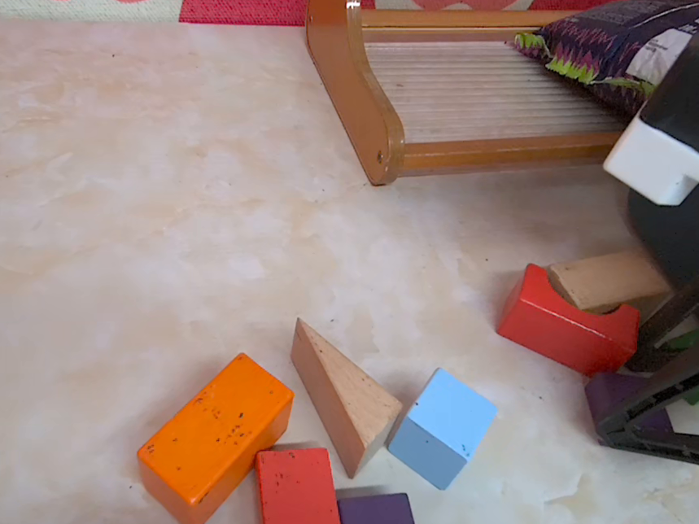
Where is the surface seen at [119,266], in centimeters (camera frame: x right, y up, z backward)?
(-12.3, -0.3, -28.0)

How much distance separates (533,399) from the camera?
0.901 feet

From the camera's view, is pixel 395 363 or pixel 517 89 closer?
pixel 395 363

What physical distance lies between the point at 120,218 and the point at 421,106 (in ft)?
0.795

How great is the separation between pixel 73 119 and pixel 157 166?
2.80 inches

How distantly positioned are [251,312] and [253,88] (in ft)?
0.661

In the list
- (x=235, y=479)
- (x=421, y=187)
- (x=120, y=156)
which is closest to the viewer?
(x=235, y=479)

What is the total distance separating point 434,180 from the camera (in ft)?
1.248

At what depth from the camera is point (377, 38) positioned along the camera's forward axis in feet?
1.581

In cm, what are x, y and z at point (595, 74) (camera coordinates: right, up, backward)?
(18.5, 13.1, -46.0)

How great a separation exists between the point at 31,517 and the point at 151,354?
0.270 ft

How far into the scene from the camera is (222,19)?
511 millimetres

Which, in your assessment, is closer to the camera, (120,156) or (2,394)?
(2,394)

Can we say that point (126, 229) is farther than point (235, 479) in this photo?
Yes

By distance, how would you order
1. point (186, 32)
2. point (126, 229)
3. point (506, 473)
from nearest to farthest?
point (506, 473) < point (126, 229) < point (186, 32)

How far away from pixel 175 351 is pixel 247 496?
3.00 inches

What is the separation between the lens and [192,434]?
194mm

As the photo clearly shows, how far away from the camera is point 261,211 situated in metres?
0.329

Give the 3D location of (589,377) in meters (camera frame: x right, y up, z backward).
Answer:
(0.122, -0.057, -0.290)

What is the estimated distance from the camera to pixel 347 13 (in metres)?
0.384

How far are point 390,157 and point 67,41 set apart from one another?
267mm

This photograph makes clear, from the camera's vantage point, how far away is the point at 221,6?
0.506 metres

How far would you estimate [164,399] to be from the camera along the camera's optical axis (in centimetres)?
23.4
